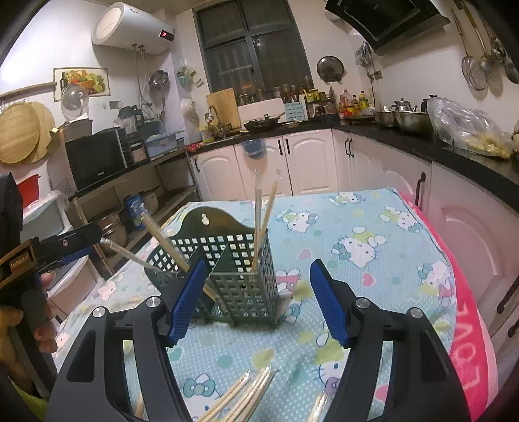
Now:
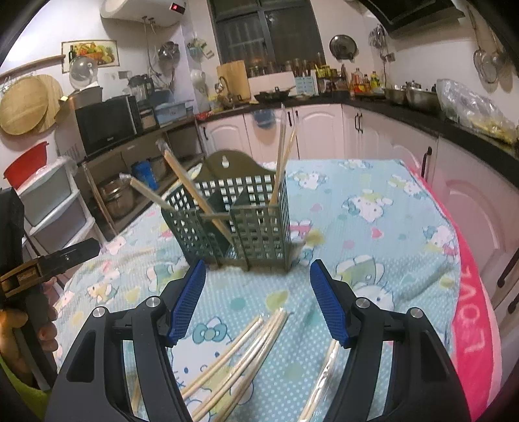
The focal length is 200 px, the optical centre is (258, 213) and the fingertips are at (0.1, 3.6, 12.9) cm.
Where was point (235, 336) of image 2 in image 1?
[223, 392]
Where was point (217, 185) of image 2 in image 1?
[199, 241]
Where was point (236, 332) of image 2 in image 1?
[224, 388]
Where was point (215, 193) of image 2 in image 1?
[198, 249]
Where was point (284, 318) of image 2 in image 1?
[269, 377]
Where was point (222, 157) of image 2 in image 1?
[201, 215]
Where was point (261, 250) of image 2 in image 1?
[246, 310]
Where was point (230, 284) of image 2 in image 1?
[217, 340]
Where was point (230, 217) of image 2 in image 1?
[212, 281]
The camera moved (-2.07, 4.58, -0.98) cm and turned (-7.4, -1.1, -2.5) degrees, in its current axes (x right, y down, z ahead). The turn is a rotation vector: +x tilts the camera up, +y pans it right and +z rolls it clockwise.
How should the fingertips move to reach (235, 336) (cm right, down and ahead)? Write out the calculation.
Same point in image 1: (223, 392)
Lens distortion: too large to triangulate
Depth by eye ~ 20.0 cm
Right of the camera ~ -2.7 cm
Down from the camera ~ 14.4 cm
From the fingertips = (right, down, depth) - fingertips = (-2.7, 14.4, 20.0) - (0.1, 3.6, 12.9) = (-2.8, 10.8, 7.1) cm
If I closed now, would that point be between the fingertips? no
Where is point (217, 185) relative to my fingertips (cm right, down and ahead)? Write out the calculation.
Same point in image 1: (199, 241)
Lens distortion: too large to triangulate
Depth by eye ~ 30.9 cm
Right of the camera ~ -6.5 cm
Down from the camera ~ -4.5 cm
From the fingertips = (right, down, depth) - fingertips = (-6.5, -4.5, 30.9) - (0.1, 3.6, 12.9) = (-6.6, -8.1, 18.0) cm
If I closed now, would that point be between the fingertips? no
